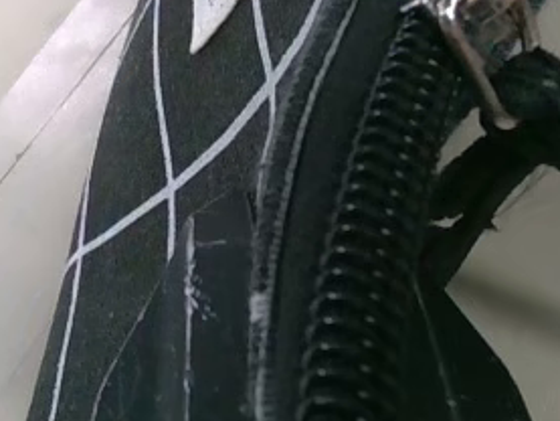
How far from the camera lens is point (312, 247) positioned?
62 millimetres

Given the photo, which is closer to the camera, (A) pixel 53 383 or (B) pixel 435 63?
(B) pixel 435 63

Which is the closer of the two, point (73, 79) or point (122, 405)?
point (122, 405)

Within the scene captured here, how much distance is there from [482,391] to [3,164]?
143 mm

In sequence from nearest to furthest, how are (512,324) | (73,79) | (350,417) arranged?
(350,417)
(512,324)
(73,79)

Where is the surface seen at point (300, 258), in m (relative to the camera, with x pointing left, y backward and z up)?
(-0.001, -0.062, -0.004)

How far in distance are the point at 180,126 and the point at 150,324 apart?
0.06 m

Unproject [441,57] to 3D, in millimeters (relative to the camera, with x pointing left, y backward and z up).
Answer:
(-13, -68, 13)

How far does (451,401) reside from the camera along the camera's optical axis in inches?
2.60

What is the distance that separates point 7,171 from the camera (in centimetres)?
18.2

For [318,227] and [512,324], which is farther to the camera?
[512,324]

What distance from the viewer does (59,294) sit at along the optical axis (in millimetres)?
156

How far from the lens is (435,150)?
0.07 meters

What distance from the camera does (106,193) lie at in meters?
0.15

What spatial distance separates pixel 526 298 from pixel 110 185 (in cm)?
7.6

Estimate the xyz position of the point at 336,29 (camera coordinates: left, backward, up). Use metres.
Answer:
(-0.005, -0.068, 0.016)

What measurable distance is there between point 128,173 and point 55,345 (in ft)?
0.12

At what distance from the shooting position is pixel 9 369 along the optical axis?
156 mm

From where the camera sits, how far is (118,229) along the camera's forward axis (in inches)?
5.49

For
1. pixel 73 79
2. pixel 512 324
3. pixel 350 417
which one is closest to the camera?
pixel 350 417

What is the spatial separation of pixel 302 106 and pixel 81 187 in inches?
4.59

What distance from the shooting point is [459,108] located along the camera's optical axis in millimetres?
69
